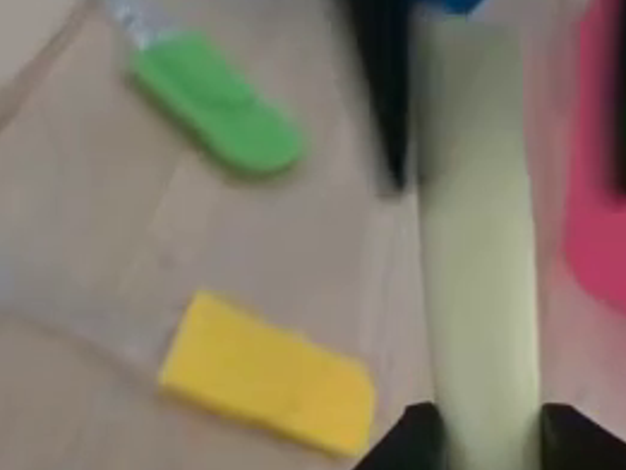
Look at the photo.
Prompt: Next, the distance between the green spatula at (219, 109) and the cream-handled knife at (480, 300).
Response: 18.0 centimeters

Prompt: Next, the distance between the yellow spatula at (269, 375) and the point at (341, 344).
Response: 3.0 centimeters

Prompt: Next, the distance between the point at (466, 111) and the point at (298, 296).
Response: 13.3 centimeters

